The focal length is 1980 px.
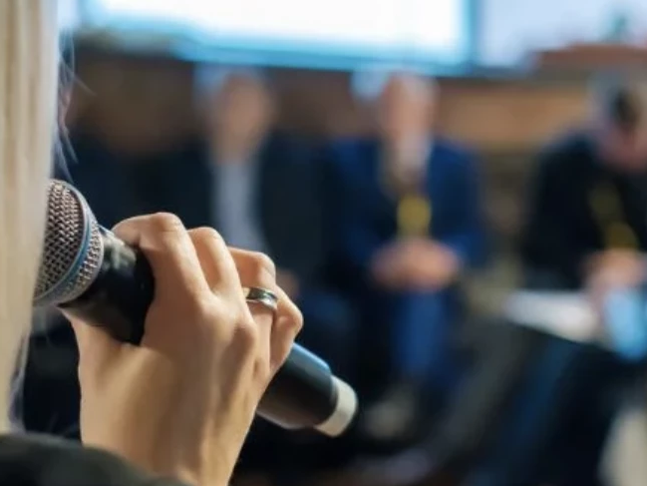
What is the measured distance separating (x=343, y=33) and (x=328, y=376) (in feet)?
27.0

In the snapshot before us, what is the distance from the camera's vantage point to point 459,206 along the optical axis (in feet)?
21.6

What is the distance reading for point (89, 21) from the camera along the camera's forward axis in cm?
844

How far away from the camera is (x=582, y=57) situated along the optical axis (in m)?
7.85

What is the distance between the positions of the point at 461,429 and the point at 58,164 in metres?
4.39

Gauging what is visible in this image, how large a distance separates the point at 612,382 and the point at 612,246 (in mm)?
985

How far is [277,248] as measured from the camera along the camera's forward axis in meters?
6.52

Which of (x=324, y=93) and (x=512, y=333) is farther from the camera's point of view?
(x=324, y=93)

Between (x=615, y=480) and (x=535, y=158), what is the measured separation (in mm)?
2719

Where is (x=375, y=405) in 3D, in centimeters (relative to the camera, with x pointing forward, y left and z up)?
(668, -18, -55)

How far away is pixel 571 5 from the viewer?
30.7ft

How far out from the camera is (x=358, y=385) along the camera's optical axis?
6.69 metres

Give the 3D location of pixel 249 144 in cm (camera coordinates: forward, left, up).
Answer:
(646, 24, 32)

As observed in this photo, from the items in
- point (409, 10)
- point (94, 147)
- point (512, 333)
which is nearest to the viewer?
point (512, 333)

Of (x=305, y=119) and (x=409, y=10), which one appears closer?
(x=305, y=119)

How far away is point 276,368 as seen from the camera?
993 millimetres

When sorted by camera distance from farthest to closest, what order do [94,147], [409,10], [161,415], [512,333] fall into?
[409,10] > [94,147] > [512,333] > [161,415]

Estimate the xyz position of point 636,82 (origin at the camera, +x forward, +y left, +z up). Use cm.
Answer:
(602, -96, 49)

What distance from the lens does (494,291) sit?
20.8 feet

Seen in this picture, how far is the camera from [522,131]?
7.32 metres

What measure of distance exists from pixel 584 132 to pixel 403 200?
2.29 ft

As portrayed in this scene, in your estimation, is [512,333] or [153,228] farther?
[512,333]

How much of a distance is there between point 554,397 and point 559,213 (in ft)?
3.62
